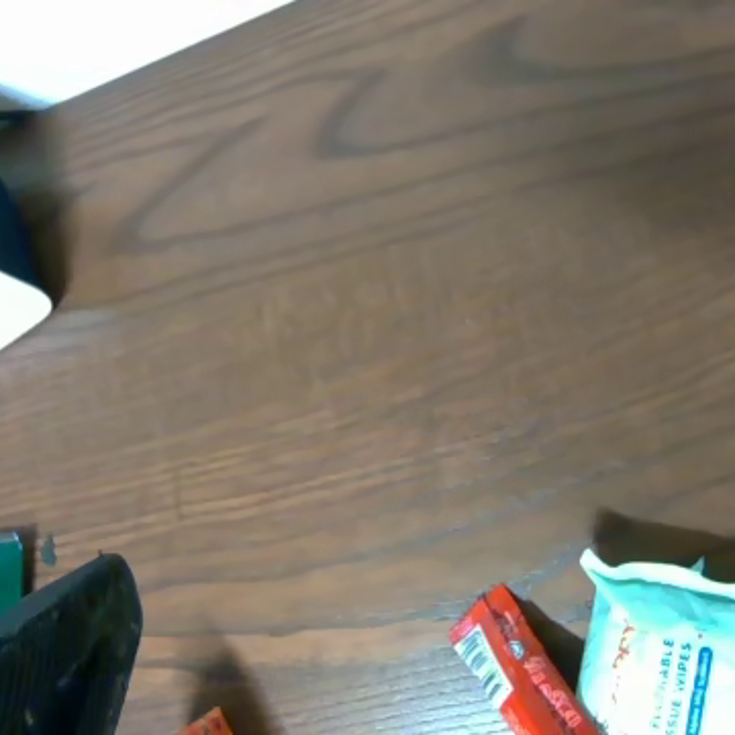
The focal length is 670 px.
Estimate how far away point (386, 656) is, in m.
0.296
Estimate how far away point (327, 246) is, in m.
0.336
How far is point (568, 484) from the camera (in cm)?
28.6
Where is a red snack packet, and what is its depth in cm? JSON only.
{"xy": [491, 635], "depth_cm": 27.5}
